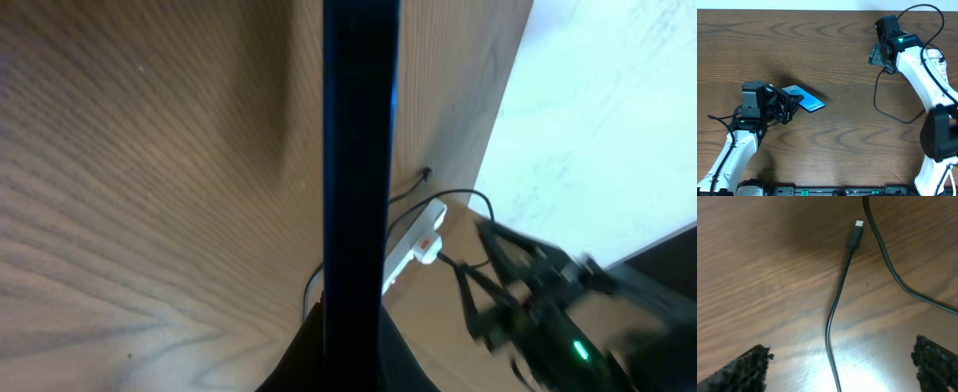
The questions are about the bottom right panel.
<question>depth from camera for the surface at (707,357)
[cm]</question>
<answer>Looks like 21.8 cm.</answer>
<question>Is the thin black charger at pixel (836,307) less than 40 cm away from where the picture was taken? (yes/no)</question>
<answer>yes</answer>
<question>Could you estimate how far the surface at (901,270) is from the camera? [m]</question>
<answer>That's 0.202 m.</answer>
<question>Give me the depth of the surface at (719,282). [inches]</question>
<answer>Roughly 8.4 in from the viewpoint.</answer>
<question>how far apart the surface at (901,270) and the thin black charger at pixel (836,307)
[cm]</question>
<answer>Best guess: 8.7 cm.</answer>
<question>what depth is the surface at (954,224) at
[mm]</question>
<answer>It's about 197 mm away.</answer>
